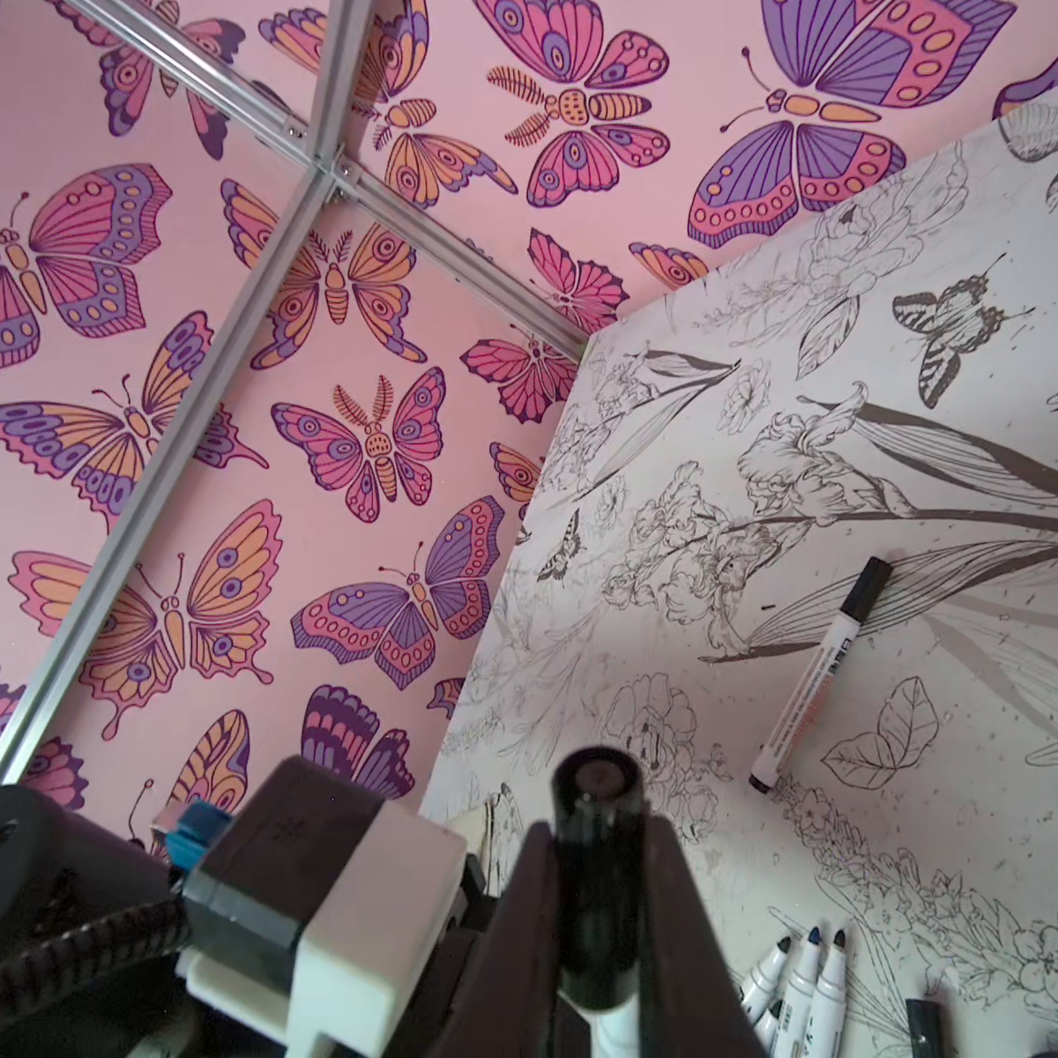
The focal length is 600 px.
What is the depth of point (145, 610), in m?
0.636
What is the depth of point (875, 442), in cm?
37.2
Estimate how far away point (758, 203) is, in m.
0.548
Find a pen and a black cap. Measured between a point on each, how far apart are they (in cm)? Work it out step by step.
Pen: pixel (801, 707), depth ≈ 32.8 cm
Black cap: pixel (860, 600), depth ≈ 32.5 cm
Gap across the image ≈ 6.4 cm
Depth gap = 32.8 - 32.5 = 0.3 cm
Distance = √(gap across the image² + depth gap²) = √(6.4² + 0.3²) = 6.4 cm
